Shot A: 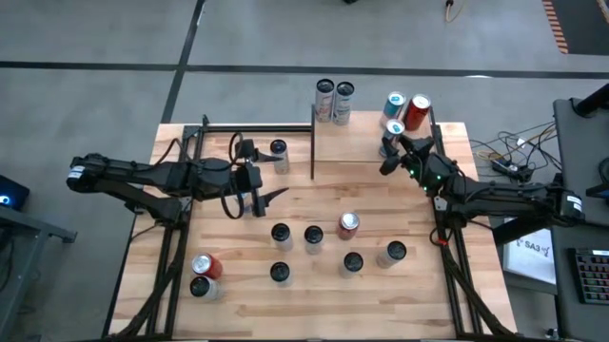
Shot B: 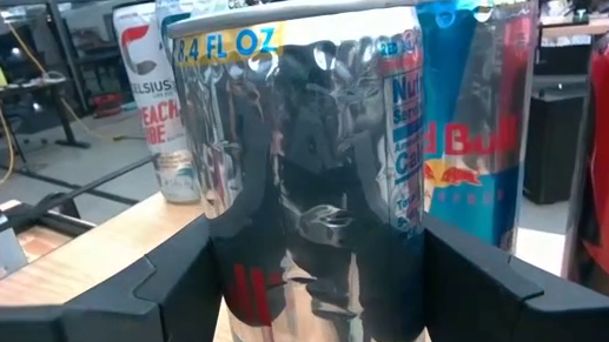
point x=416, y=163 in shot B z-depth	7.8cm
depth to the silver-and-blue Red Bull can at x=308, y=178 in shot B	6.8cm
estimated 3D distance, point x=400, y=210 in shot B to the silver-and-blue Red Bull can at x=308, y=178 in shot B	2.1cm
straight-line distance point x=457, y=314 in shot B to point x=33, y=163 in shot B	459.8cm
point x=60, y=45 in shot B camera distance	423.7cm
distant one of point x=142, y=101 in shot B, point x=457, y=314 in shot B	Point x=142, y=101 in shot B
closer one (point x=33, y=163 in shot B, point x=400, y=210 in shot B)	Point x=400, y=210 in shot B
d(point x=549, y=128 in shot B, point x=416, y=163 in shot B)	216.5cm
